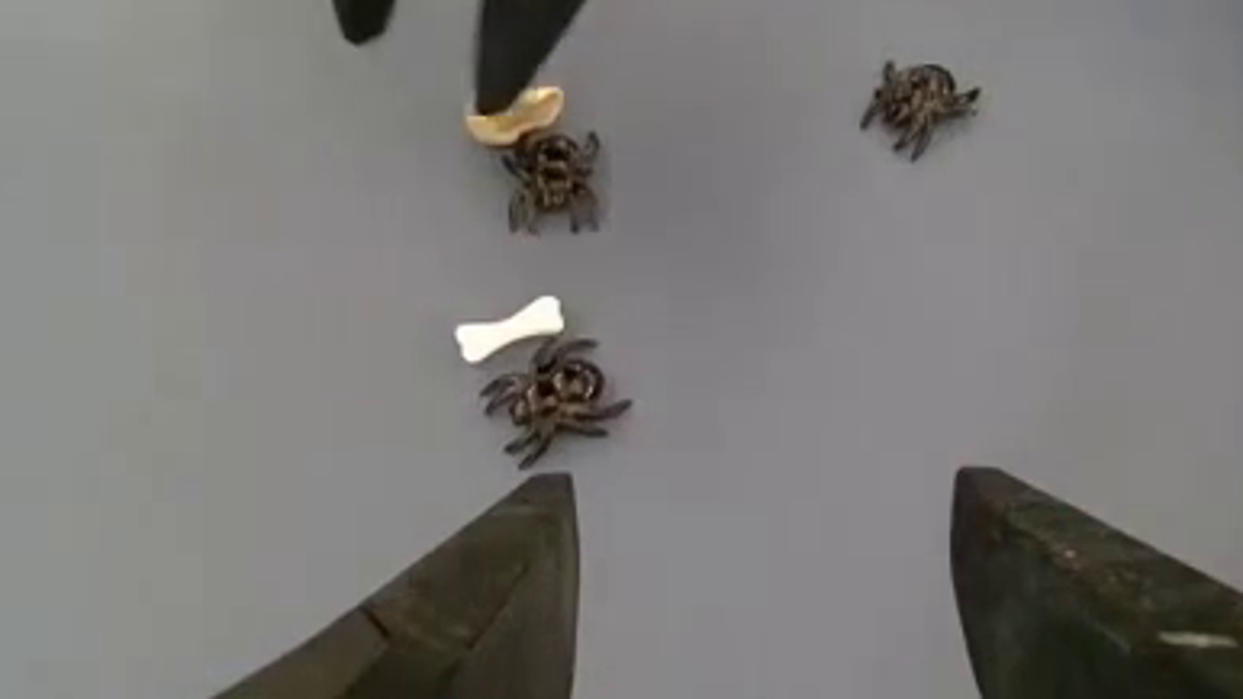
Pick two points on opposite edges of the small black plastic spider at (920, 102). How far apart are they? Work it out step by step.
Physical span ≈ 2.5 cm
Endpoints: (895, 145), (942, 67)
Span in the image = √((942 - 895)² + (145 - 67)²) = 91 px
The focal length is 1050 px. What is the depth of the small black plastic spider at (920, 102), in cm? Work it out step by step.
Depth = focal length × physical span / span in the image = 1050 × 2.5 / 91 = 28.8 cm
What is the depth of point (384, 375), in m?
0.25
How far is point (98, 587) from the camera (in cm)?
22.8
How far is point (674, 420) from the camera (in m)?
0.24
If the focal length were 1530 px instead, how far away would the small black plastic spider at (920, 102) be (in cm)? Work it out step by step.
Depth = focal length × physical span / span in the image = 1530 × 2.5 / 91 = 42.0 cm
